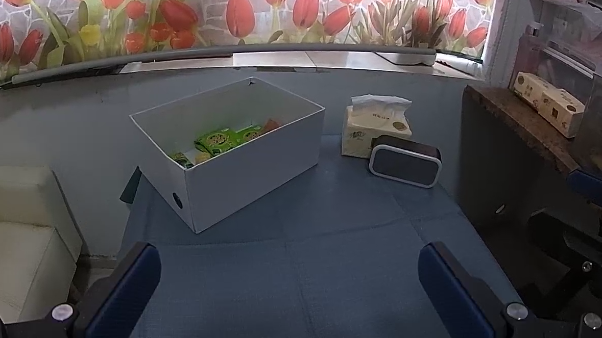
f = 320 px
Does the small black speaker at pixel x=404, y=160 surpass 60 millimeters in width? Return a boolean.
True

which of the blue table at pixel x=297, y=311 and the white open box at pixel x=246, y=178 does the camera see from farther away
The white open box.

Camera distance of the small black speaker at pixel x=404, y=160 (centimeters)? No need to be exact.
About 56 centimeters.

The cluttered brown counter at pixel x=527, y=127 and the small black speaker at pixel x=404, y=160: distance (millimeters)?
About 375 millimeters.

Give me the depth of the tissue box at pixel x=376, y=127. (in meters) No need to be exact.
About 0.60 meters.

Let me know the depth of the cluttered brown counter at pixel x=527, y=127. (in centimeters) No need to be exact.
About 60 centimeters.

